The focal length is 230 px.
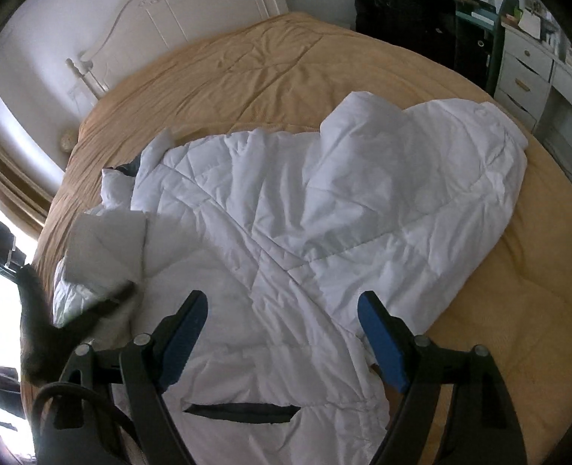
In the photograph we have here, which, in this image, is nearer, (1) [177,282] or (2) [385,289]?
(2) [385,289]

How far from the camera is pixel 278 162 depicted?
24.4 cm

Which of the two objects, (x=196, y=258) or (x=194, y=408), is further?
(x=196, y=258)

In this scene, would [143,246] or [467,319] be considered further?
[143,246]

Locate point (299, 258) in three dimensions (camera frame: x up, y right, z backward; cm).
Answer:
(-2.2, 1.1, -19.5)

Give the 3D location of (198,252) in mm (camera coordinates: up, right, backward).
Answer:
(-21, -94, -235)

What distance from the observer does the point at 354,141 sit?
0.656ft

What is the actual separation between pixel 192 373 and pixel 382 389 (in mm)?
162

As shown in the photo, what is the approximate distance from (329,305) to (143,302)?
0.674ft

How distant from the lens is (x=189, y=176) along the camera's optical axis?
287 mm

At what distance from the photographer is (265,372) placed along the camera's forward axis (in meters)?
0.163

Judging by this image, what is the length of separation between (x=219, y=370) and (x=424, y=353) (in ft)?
0.560

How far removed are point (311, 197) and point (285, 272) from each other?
7.2 cm

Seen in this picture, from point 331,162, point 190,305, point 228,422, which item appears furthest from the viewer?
point 331,162

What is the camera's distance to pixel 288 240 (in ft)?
0.667

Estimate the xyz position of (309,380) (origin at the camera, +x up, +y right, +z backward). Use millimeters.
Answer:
(-113, 19, -149)

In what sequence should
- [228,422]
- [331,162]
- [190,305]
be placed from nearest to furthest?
1. [190,305]
2. [228,422]
3. [331,162]

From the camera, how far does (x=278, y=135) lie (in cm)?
26.9

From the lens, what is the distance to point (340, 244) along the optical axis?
18.9cm

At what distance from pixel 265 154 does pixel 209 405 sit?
26.4 centimetres

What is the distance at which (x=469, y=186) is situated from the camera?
19.0 cm

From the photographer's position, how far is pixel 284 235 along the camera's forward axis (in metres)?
0.206

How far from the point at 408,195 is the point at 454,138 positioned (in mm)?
131
